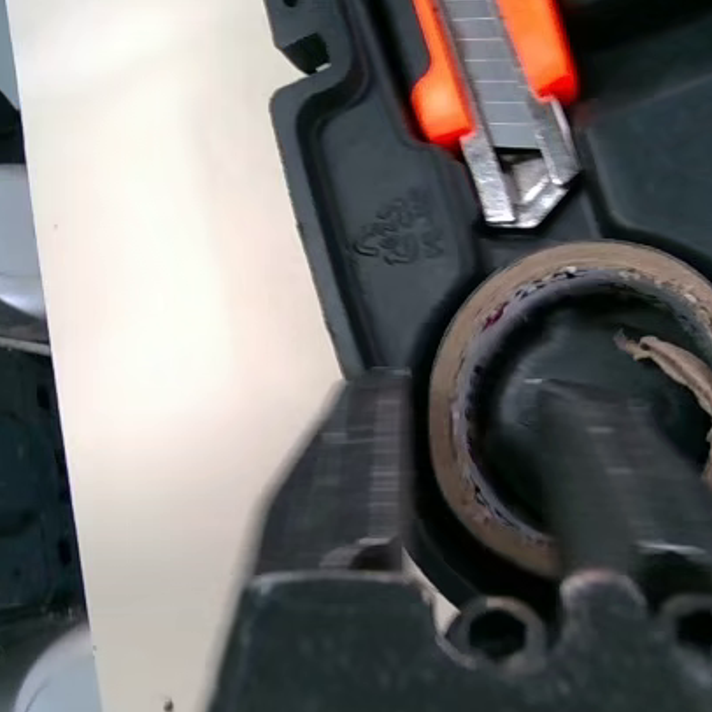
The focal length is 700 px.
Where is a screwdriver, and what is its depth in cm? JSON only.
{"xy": [493, 88], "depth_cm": 11.6}
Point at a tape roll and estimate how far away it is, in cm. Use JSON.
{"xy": [567, 272], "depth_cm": 11.2}
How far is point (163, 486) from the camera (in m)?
0.153
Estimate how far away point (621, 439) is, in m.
0.092
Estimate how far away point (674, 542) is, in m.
0.068
